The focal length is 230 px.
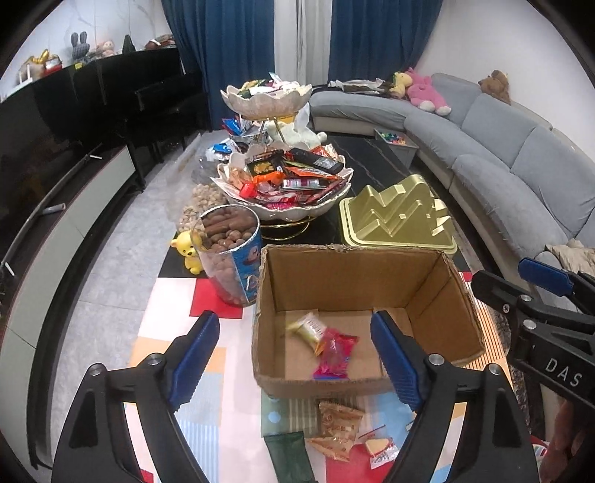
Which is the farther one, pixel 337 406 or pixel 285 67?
pixel 285 67

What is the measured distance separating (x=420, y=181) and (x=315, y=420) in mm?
368

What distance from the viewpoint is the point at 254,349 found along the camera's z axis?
0.562 feet

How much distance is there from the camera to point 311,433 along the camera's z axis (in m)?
0.24

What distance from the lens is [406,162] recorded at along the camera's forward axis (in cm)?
145.0

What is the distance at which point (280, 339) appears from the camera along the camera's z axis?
320 millimetres

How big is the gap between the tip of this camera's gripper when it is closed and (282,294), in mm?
188

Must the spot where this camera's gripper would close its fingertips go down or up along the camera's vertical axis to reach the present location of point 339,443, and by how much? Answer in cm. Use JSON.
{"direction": "down", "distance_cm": 19.5}

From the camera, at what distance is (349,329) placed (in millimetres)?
334

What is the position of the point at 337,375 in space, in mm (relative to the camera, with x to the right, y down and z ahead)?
(57, 166, 275)

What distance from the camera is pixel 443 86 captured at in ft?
4.89

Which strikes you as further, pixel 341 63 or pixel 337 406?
pixel 341 63

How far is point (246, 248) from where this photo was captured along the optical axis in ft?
0.92

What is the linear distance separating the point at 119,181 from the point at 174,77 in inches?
39.15

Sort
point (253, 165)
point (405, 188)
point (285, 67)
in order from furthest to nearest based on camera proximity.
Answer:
point (285, 67)
point (253, 165)
point (405, 188)

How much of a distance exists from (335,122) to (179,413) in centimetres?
186.4

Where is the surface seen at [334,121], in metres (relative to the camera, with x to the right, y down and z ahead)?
(0.307, -1.011, 1.539)

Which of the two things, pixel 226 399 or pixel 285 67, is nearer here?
pixel 226 399

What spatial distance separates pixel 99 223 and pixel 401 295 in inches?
56.72

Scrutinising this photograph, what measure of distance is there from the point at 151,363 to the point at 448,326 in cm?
30.6

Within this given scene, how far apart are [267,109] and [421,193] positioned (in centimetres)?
31.3

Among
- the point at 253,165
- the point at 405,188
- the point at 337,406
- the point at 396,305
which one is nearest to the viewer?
the point at 337,406

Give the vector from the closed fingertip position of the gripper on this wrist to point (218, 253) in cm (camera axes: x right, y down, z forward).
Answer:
(-9.3, -3.4, 13.9)

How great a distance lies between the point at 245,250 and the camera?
0.917ft

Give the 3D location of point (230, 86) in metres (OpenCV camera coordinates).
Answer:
(-0.148, -0.382, 0.410)

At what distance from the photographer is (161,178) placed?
4.912 ft

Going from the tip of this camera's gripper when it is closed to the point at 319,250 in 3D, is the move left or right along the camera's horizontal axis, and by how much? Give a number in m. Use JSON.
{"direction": "right", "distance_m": 0.028}
